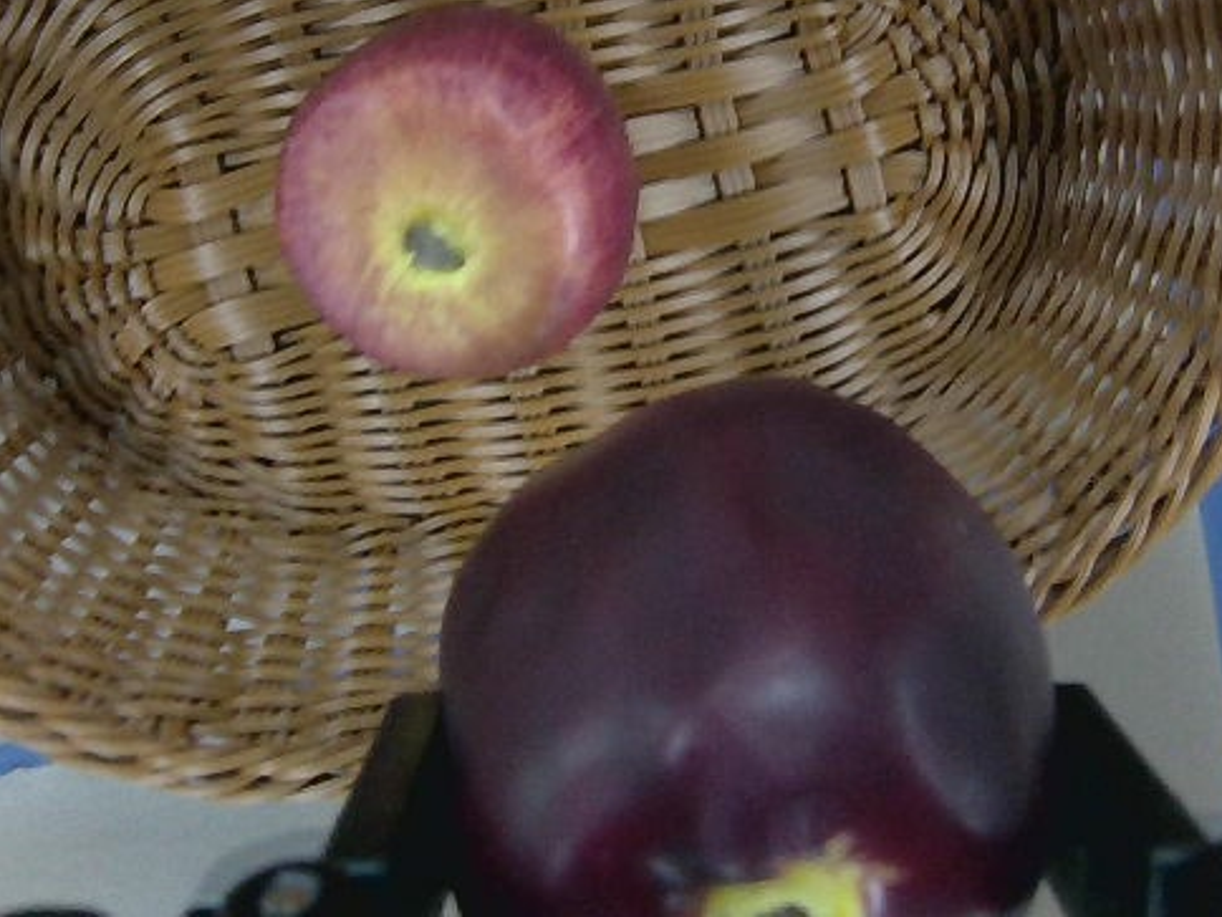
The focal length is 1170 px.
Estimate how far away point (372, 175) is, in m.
0.222
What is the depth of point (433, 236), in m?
0.225
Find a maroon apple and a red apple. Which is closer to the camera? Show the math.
Maroon apple: pixel (748, 683), depth ≈ 11.1 cm
Red apple: pixel (455, 195), depth ≈ 22.2 cm
Comparison: 11.1 < 22.2
Closer to the camera: maroon apple
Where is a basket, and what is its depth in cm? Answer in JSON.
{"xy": [955, 1], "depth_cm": 28.4}
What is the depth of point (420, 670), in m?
0.284
